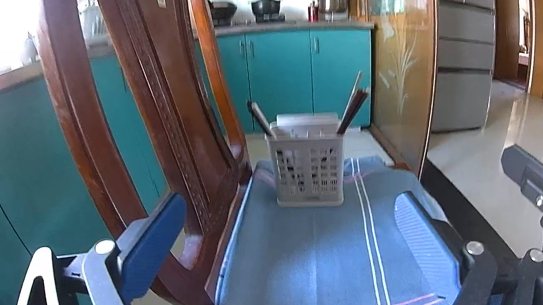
would the basket be more than 19 cm across
nope
The basket length? A rough figure will do.
18 cm
So how far is the basket near column 306, row 147 from the blue cloth near column 350, row 287? A rough figure will do.
24 cm
the blue cloth near column 350, row 287 or the basket nearer to camera
the blue cloth
